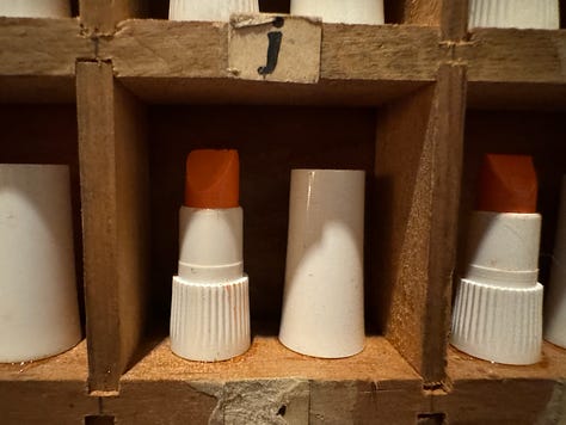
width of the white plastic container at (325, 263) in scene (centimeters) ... 1.1
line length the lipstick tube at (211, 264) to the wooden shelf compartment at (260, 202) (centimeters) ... 2.1
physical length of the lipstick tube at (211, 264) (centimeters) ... 3.1
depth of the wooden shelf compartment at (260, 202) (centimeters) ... 10.4
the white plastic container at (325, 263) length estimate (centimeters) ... 2.8
